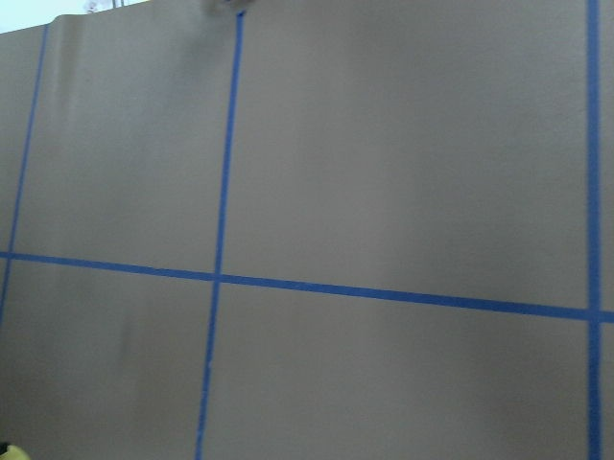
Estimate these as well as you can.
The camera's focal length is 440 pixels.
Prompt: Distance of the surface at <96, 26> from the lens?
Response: About 70.9 cm

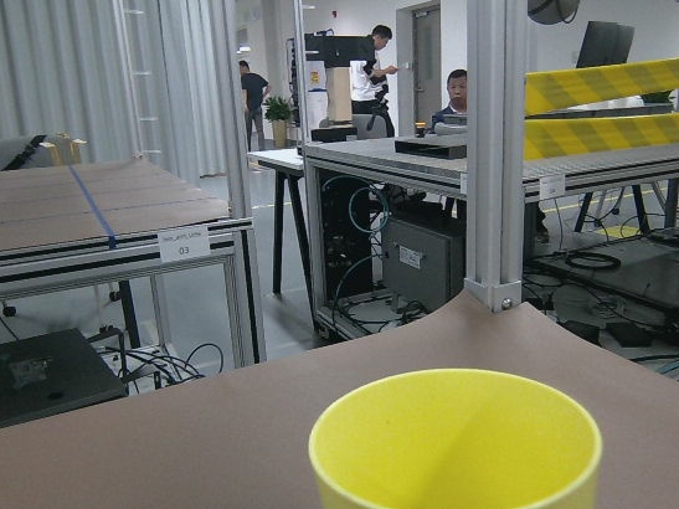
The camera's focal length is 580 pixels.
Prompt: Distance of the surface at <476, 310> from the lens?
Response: About 44.6 cm

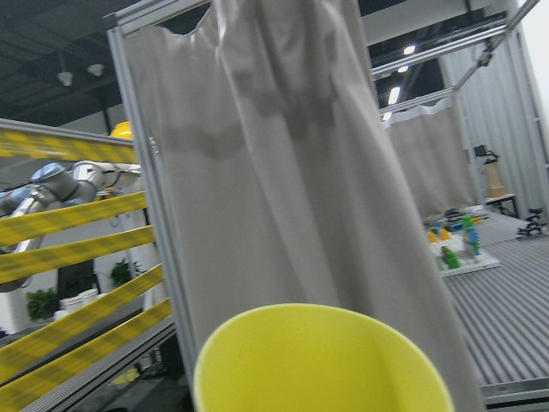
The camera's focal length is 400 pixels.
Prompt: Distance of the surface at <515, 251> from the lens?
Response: About 159.3 cm

